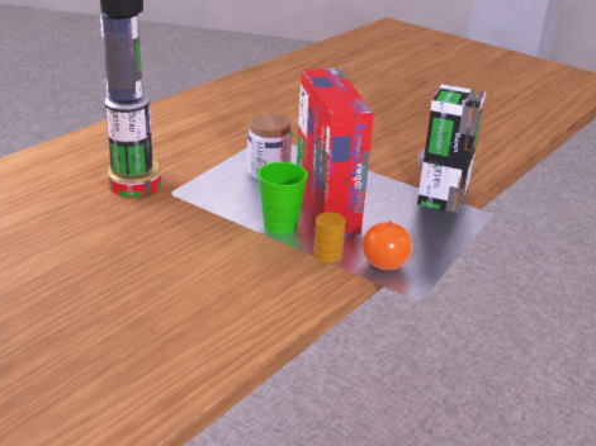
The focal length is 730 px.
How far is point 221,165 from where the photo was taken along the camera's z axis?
1244 millimetres

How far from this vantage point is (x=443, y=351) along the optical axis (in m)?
2.143

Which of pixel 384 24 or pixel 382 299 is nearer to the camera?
pixel 384 24

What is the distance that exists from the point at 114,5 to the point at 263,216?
366 mm

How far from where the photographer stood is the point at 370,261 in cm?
99.8

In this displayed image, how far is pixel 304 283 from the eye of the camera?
3.228ft

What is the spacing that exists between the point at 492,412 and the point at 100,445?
4.689 feet

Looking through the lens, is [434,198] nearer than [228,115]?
Yes

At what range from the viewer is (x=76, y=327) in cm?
88.9

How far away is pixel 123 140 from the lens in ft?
3.571

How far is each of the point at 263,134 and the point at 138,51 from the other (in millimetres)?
238

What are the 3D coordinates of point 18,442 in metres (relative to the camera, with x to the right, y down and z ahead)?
(-0.281, 0.221, 0.743)

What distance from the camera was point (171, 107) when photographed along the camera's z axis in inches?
56.63

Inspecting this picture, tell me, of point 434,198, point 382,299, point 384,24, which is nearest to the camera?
point 434,198

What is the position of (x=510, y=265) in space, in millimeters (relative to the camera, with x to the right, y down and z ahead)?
(718, 142, 2514)

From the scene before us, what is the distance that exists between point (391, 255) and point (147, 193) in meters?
0.405

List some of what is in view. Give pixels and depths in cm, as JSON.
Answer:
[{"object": "box", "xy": [450, 147], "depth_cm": 109.5}, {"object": "can", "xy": [129, 137], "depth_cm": 108.7}, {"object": "cylinder", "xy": [329, 237], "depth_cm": 99.9}]

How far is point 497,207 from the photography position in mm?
2831
